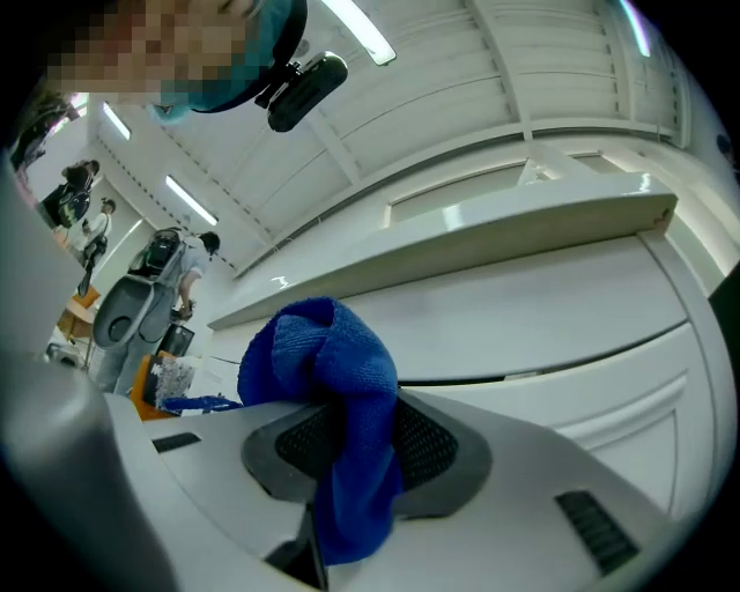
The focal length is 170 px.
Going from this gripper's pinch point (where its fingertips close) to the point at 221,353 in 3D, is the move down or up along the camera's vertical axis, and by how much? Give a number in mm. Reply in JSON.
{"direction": "down", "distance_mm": 76}

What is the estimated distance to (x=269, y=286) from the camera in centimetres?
27.2

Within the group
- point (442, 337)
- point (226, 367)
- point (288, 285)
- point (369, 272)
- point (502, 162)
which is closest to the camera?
point (442, 337)

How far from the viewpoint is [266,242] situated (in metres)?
2.75

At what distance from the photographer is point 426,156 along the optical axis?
1.51 m

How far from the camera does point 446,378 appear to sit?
0.11 m

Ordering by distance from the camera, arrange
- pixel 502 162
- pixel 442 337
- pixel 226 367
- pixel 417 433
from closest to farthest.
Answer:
1. pixel 417 433
2. pixel 442 337
3. pixel 226 367
4. pixel 502 162

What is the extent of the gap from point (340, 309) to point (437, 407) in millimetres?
69

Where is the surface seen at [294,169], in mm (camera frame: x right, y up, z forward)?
(-960, 1705, 1819)

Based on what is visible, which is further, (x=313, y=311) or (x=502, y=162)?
(x=502, y=162)

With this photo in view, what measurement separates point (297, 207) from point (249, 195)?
33.82 inches

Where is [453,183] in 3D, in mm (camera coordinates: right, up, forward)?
(871, 1233, 1499)

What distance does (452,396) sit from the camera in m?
0.10

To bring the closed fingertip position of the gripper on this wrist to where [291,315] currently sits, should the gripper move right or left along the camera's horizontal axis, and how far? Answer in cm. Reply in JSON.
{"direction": "left", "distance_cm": 3.8}

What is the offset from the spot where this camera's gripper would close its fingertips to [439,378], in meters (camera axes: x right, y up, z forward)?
(0.056, 0.000, 0.006)

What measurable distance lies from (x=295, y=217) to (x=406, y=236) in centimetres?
286.2

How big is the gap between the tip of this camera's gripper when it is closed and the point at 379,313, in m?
0.08

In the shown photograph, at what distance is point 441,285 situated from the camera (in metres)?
0.15

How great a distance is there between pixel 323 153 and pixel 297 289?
230.2cm

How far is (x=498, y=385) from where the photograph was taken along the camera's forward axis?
0.09 meters

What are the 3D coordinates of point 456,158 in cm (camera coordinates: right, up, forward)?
(96.7, 160.3, 150.8)

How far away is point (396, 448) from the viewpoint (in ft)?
0.29

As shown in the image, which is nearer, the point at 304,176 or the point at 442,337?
the point at 442,337

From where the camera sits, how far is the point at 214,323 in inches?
16.81

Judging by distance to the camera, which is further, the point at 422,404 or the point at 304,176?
the point at 304,176

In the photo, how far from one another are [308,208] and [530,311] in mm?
2768

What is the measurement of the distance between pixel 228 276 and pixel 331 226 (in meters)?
3.10
